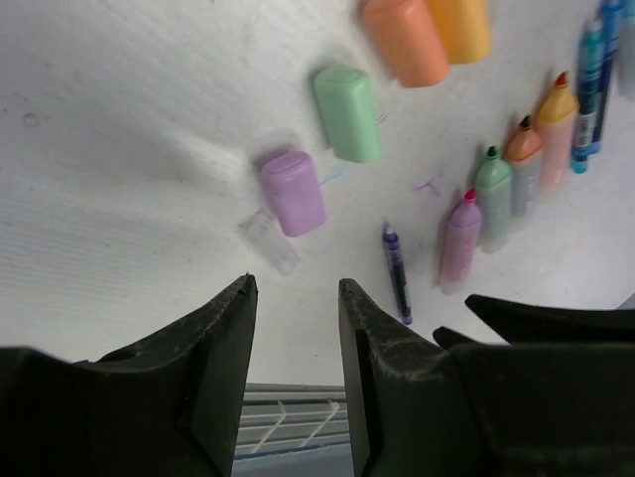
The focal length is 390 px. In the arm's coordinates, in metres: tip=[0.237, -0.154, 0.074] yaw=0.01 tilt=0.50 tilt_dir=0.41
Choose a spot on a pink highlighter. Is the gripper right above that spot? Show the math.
Pink highlighter: at (290, 178)
Where the gripper would land: (245, 206)
Gap right in the image ≈ 0.016 m
Gap up in the image ≈ 0.021 m
Image right, in the arm's axes = (cos(yaw), sin(yaw)) = (cos(0.01), sin(0.01)) = (1.000, 0.010)
Image up, in the arm's axes = (-sin(yaw), cos(yaw)) = (-0.010, 1.000)
Move = gap right × image right + gap up × image up = 0.016 × (1.000, 0.010) + 0.021 × (-0.010, 1.000) = (0.016, 0.021) m
New position = tip + move = (0.237, -0.154) + (0.016, 0.021) = (0.253, -0.133) m
Length of the move = √(0.016² + 0.021²) = 0.026 m
Lined up (within 0.02 m)? 0.026 ≥ 0.02, so no
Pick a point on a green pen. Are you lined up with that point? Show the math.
Green pen: at (342, 88)
Where the gripper would land: (245, 206)
Gap right in the image ≈ 0.041 m
Gap up in the image ≈ 0.057 m
Image right, in the arm's axes = (cos(yaw), sin(yaw)) = (cos(0.01), sin(0.01)) = (1.000, 0.010)
Image up, in the arm's axes = (-sin(yaw), cos(yaw)) = (-0.010, 1.000)
Move = gap right × image right + gap up × image up = 0.041 × (1.000, 0.010) + 0.057 × (-0.010, 1.000) = (0.040, 0.057) m
New position = tip + move = (0.237, -0.154) + (0.040, 0.057) = (0.277, -0.097) m
Length of the move = √(0.040² + 0.057²) = 0.070 m
Lined up (within 0.02 m)? 0.070 ≥ 0.02, so no
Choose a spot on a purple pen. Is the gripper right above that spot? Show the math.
Purple pen: at (391, 238)
Where the gripper would land: (245, 206)
Gap right in the image ≈ 0.090 m
Gap up in the image ≈ -0.049 m
Image right, in the arm's axes = (cos(yaw), sin(yaw)) = (cos(0.01), sin(0.01)) = (1.000, 0.010)
Image up, in the arm's axes = (-sin(yaw), cos(yaw)) = (-0.010, 1.000)
Move = gap right × image right + gap up × image up = 0.090 × (1.000, 0.010) + (-0.049) × (-0.010, 1.000) = (0.090, -0.048) m
New position = tip + move = (0.237, -0.154) + (0.090, -0.048) = (0.327, -0.202) m
Length of the move = √(0.090² + (-0.048)²) = 0.102 m
Lined up (within 0.02 m)? 0.102 ≥ 0.02, so no
